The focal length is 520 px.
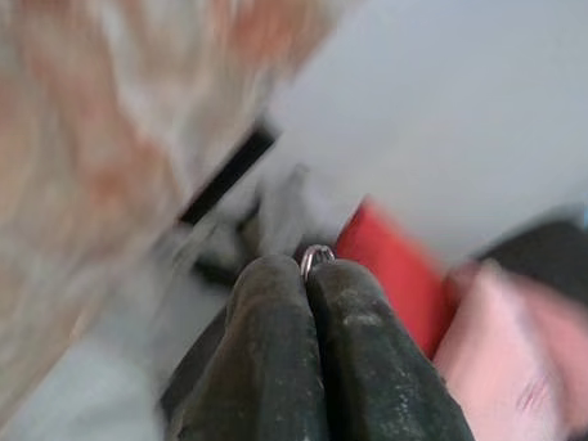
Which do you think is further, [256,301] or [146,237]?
[146,237]

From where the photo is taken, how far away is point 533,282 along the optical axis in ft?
2.997

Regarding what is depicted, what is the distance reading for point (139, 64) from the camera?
0.254 m

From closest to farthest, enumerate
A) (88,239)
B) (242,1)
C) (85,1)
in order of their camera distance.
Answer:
1. (85,1)
2. (242,1)
3. (88,239)

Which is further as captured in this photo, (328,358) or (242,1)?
(242,1)

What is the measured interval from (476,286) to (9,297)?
0.715 m

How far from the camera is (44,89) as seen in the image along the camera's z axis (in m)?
0.235

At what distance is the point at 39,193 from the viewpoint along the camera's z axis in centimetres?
27.3

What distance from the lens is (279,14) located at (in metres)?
0.282

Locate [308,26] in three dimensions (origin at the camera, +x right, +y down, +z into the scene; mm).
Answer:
(7, -109, 299)

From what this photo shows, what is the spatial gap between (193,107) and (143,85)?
0.036m

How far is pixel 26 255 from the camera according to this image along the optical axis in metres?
0.298

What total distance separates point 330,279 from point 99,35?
0.203 m

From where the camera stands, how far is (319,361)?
0.066 m

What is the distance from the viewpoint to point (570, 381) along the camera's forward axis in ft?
2.858

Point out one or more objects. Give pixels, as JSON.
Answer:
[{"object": "small metal ring", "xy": [315, 256]}]

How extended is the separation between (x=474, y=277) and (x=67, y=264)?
2.282ft

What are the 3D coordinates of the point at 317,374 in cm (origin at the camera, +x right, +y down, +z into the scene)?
(0.3, 1.9, 6.3)
